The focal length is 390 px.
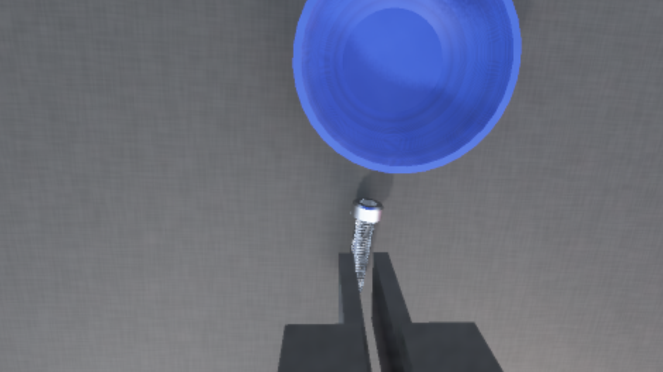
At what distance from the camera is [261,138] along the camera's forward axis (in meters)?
0.185

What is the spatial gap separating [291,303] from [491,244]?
0.113m

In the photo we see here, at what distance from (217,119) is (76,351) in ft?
0.492

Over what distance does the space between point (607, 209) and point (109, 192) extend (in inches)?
10.05

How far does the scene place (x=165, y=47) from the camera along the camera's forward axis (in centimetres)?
16.9

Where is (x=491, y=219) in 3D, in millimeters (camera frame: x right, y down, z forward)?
(85, 17, 206)

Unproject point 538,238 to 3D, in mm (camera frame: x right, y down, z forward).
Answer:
(112, 28, 212)

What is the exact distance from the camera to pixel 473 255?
21.2cm

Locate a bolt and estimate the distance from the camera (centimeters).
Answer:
[364, 231], 19.1 centimeters

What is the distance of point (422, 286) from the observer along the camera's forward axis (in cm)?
21.6

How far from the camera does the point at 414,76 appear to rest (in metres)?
0.176

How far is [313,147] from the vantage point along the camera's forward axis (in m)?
0.188

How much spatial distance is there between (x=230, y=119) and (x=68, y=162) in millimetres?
78

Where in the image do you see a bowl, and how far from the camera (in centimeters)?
[406,52], 17.2 centimeters

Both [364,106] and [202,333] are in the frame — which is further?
[202,333]

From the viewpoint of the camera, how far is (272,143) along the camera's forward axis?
18.6cm

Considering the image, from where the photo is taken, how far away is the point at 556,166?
0.653 ft
